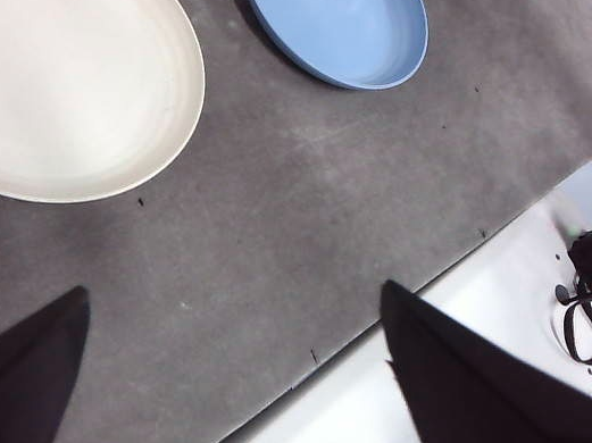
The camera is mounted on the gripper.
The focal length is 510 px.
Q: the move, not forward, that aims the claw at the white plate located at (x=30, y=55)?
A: You point straight at the white plate located at (x=30, y=55) after moving 13cm to the left and 3cm up.
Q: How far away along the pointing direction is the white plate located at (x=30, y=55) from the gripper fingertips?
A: The forward distance from the fingertips along the tool axis to the white plate located at (x=30, y=55) is 24cm.
